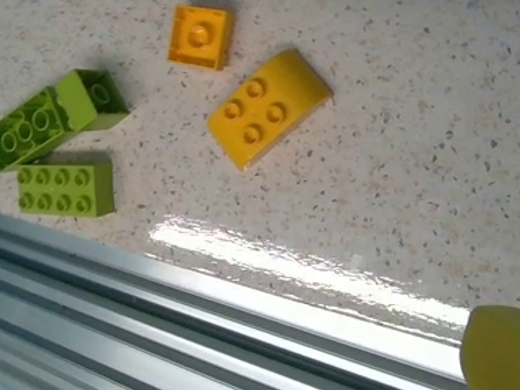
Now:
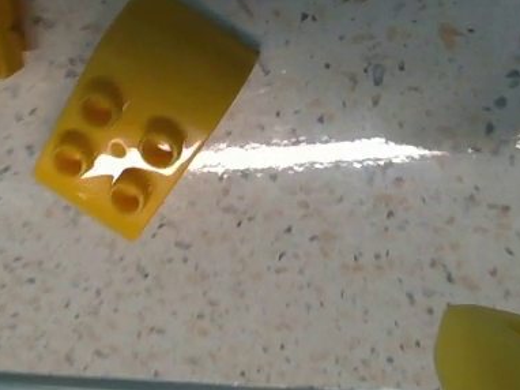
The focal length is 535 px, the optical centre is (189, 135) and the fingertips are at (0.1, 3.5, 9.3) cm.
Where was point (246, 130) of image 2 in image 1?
[316, 131]
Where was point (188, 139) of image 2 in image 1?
[289, 115]
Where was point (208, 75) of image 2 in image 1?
[307, 92]
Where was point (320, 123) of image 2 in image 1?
[353, 136]
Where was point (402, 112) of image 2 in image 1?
[393, 139]
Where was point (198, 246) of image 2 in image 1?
[272, 191]
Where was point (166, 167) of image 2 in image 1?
[275, 123]
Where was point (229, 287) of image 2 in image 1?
[281, 221]
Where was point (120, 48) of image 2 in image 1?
[272, 69]
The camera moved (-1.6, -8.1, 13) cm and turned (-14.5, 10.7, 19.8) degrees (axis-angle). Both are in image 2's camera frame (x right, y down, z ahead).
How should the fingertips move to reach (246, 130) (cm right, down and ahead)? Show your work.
Same point in image 1: (316, 131)
Lens distortion: small
With the camera's turn undone = (316, 131) rotated by (14.5, -10.7, -19.8) degrees = (186, -30)
Disparity in y = -30 − 130 = -160 px
Pixels from centre = -30 − 135 = -165 px
Depth = (focal length × move down − pixels from centre × move ahead) ÷ disparity = (535 × (-8.1) − (-165) × 13) ÷ (-160) = (-4333.5 − (-2145)) ÷ (-160) = -2188.5 ÷ (-160) = 13.7 cm
Right of the camera = (x − centre x) × depth ÷ focal length = (246 − 189) × 13.7 ÷ 535 = 1.5 cm
Down from the camera = (y − centre y) × depth ÷ focal length = (130 − 135) × 13.7 ÷ 535 = -0.1 cm
Offset = (right, down, depth) − fingertips = (1.5, -0.1, 13.7) − (0.1, 3.5, 9.3) = (1.4, -3.6, 4.4) cm
Between the fingers? no
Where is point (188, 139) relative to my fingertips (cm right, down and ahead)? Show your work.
Same point in image 1: (289, 115)
Lens distortion: small
With the camera's turn undone = (289, 115) rotated by (14.5, -10.7, -19.8) degrees = (155, -38)
Disparity in y = -38 − 139 = -177 px
Pixels from centre = -38 − 135 = -173 px
Depth = (focal length × move down − pixels from centre × move ahead) ÷ disparity = (535 × (-8.1) − (-173) × 13) ÷ (-177) = (-4333.5 − (-2249)) ÷ (-177) = -2084.5 ÷ (-177) = 11.8 cm
Right of the camera = (x − centre x) × depth ÷ focal length = (188 − 189) × 11.8 ÷ 535 = 0.0 cm
Down from the camera = (y − centre y) × depth ÷ focal length = (139 − 135) × 11.8 ÷ 535 = 0.1 cm
Offset = (right, down, depth) − fingertips = (0.0, 0.1, 11.8) − (0.1, 3.5, 9.3) = (-0.1, -3.4, 2.5) cm
Between the fingers? no
